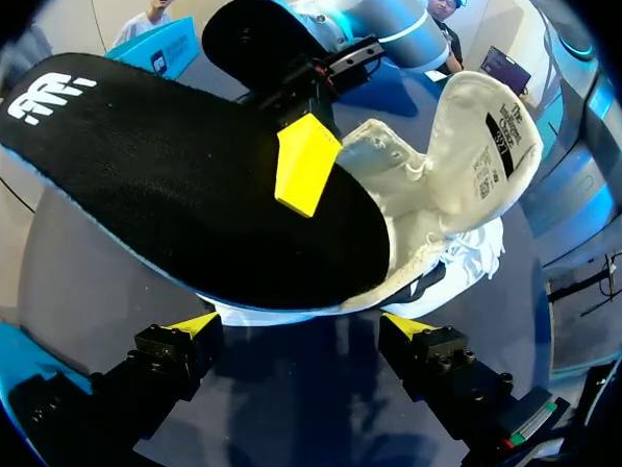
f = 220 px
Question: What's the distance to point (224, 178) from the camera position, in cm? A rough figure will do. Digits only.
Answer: 7

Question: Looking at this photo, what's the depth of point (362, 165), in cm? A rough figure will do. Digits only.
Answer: 12

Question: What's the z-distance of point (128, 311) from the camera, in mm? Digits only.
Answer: 150

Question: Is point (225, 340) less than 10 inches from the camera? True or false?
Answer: True.

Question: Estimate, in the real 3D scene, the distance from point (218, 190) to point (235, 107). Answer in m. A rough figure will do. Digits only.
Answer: 0.04

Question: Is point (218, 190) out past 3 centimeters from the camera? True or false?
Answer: True.

